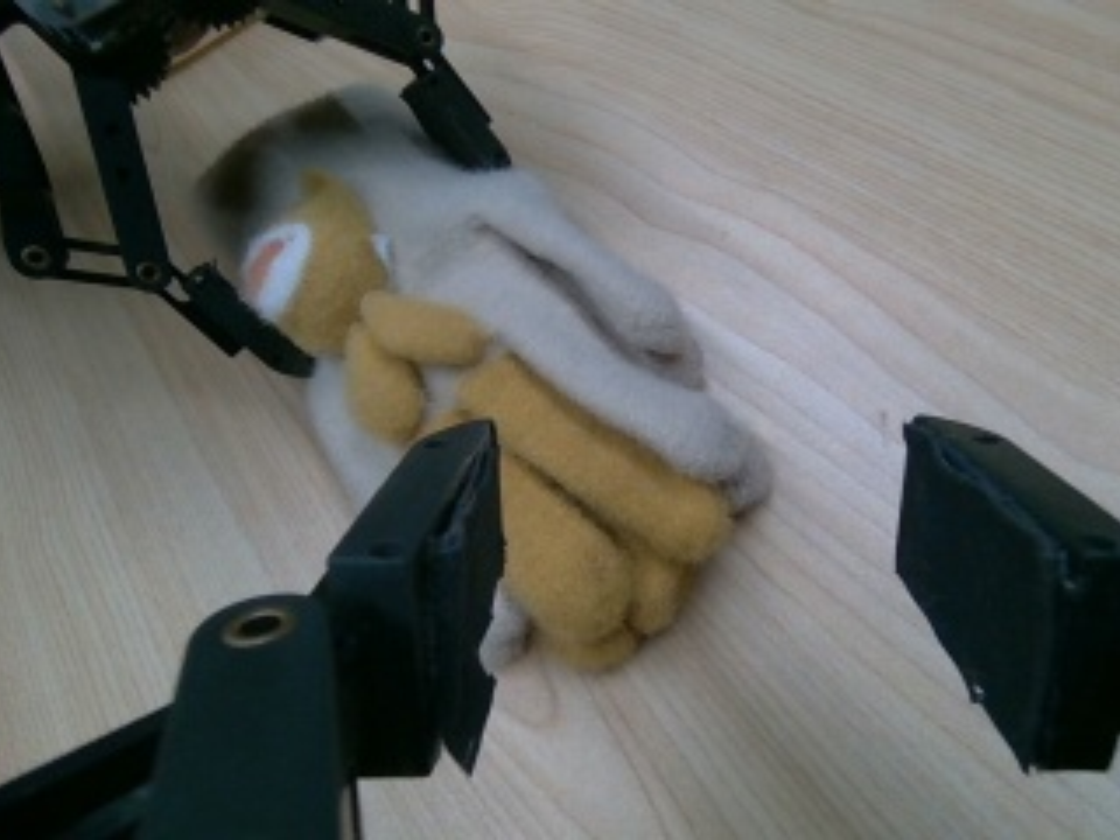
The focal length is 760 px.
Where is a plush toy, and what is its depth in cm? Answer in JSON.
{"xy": [421, 271], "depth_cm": 18.5}
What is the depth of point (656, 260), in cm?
22.2
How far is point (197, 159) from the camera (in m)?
0.30
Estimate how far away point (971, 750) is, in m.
0.14
